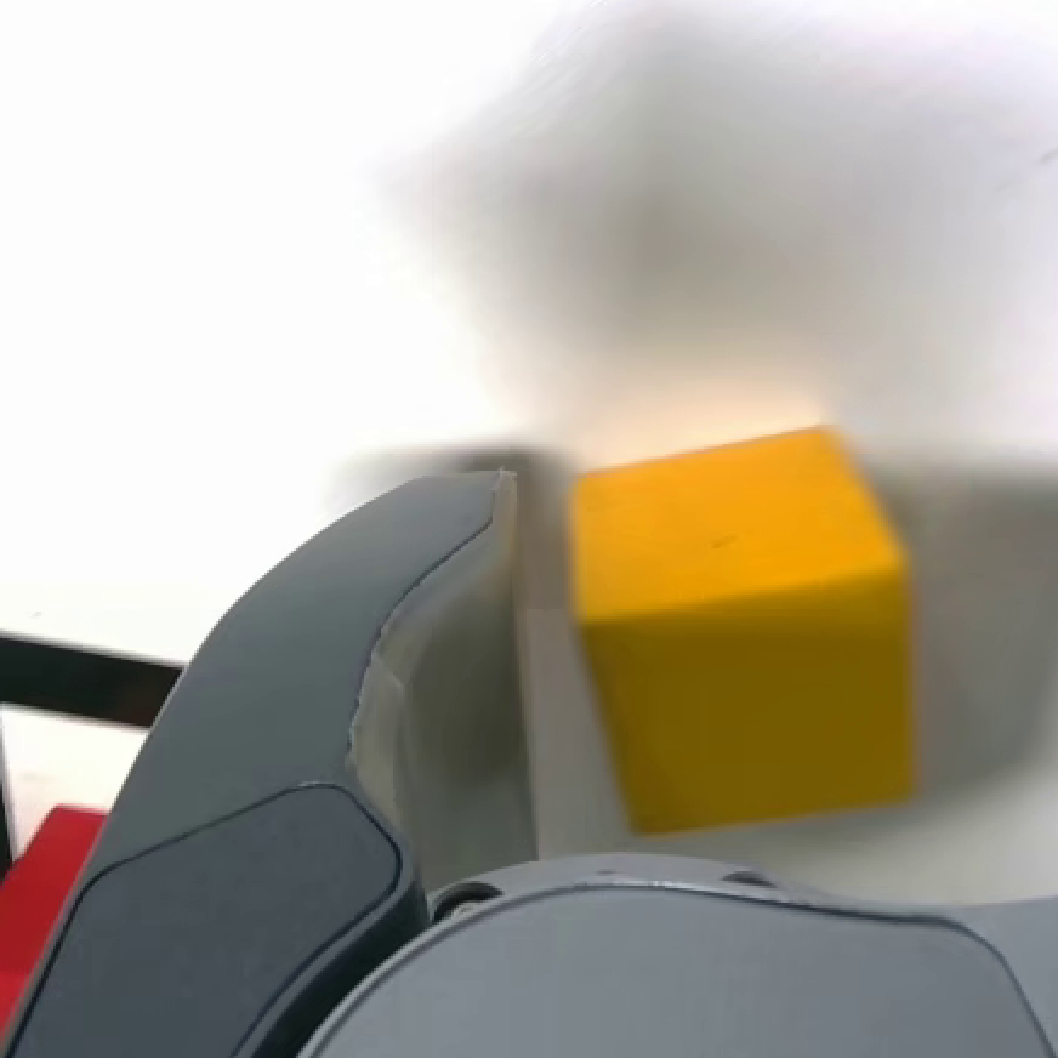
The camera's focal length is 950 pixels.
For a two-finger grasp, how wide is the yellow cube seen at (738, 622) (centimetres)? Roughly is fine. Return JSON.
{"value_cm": 4}
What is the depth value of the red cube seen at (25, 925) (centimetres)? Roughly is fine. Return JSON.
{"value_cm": 17}
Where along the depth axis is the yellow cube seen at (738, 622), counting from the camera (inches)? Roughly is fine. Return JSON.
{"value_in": 4}
